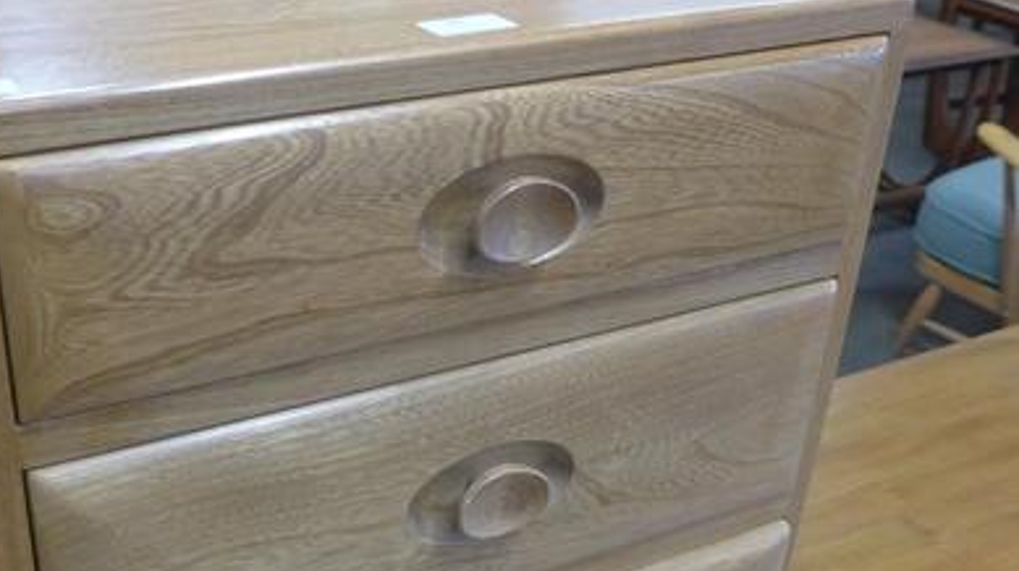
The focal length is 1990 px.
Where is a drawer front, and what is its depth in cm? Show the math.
Location: (420, 229)
Endpoints: (11, 307), (868, 134)
Span in the image = √((868 − 11)² + (307 − 134)²) = 874 px
Real span ≈ 41.9 cm
Distance from the camera = focal length × real span ÷ span in the image = 1990 × 41.9 ÷ 874 = 95.4 cm
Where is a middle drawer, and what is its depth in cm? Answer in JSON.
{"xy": [415, 504], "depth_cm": 104.9}
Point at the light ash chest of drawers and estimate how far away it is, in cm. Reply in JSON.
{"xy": [336, 373], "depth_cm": 98.5}
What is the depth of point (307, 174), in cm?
91.9
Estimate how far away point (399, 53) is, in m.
0.92
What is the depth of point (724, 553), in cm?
118.8
